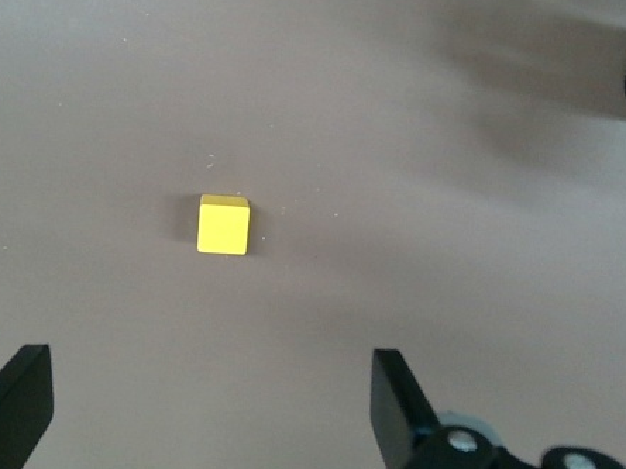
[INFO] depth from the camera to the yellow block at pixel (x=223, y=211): 54 centimetres.
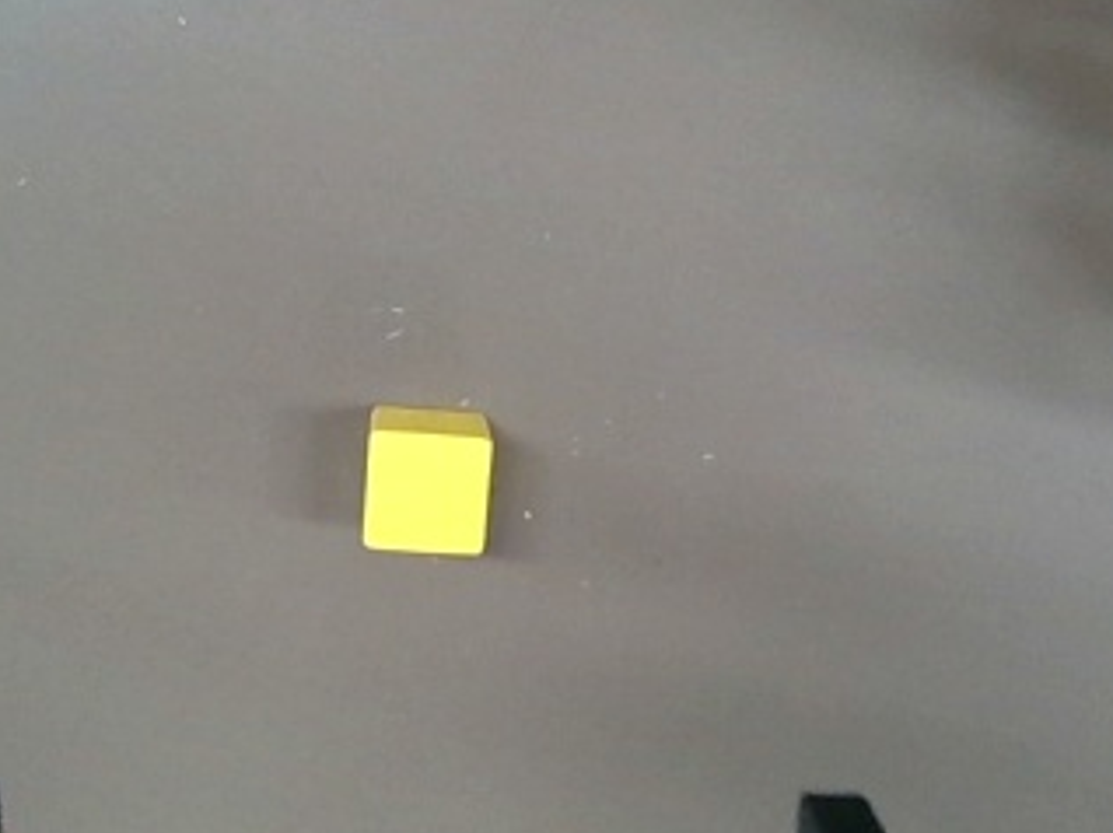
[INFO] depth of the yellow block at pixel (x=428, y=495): 54 centimetres.
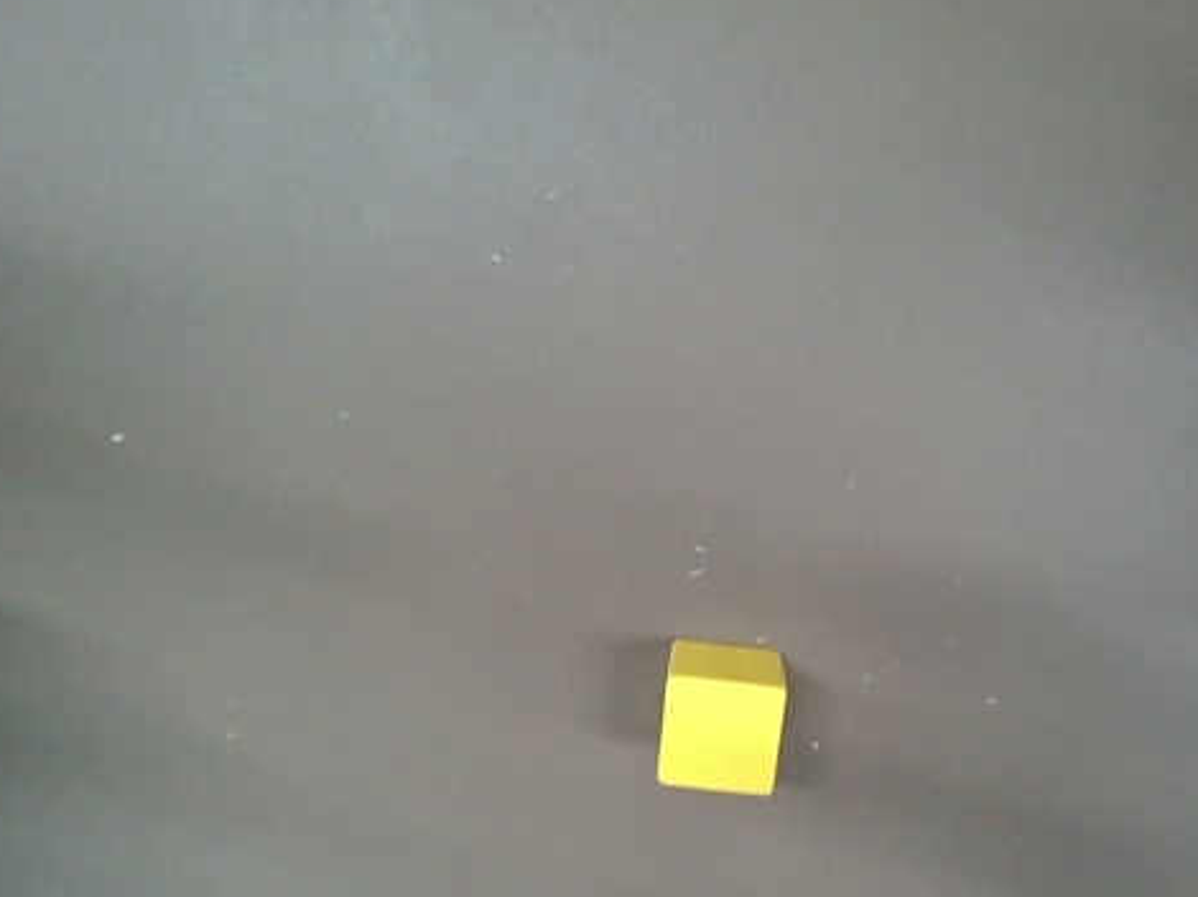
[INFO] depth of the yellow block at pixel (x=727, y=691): 40 centimetres.
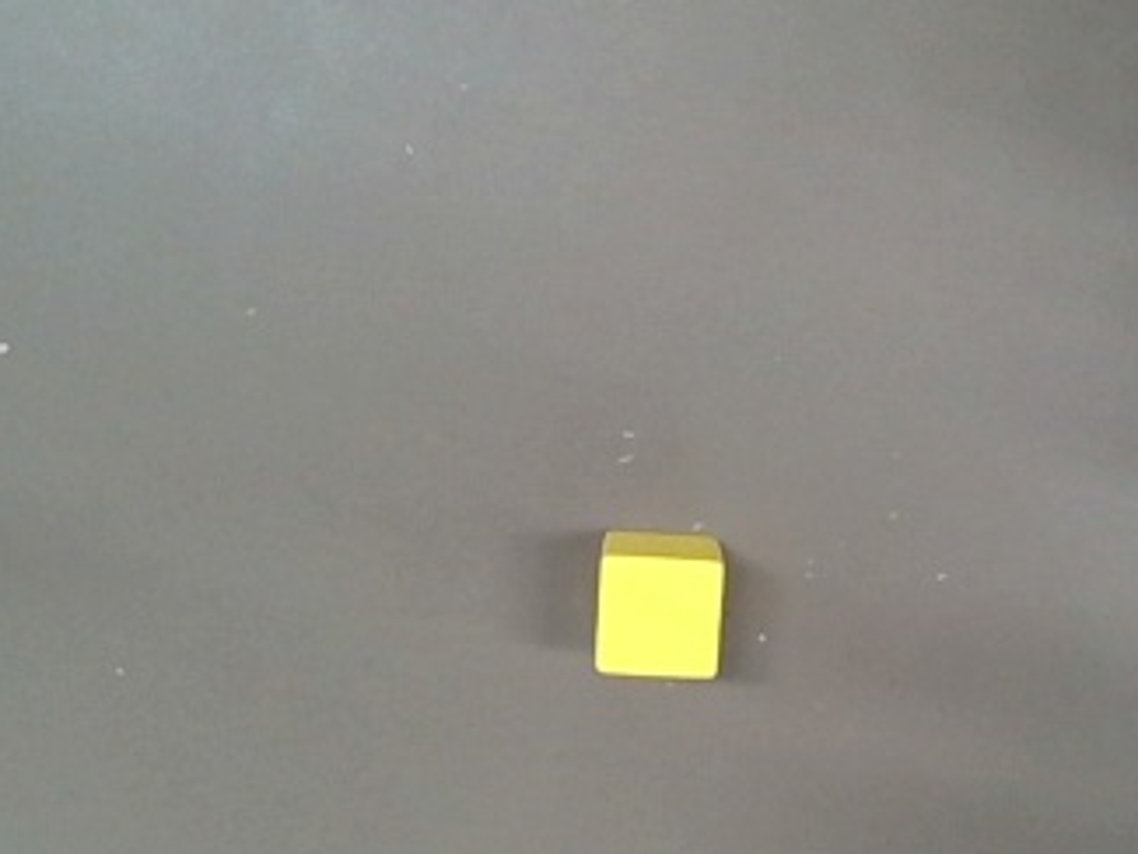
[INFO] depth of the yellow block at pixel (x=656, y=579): 54 centimetres.
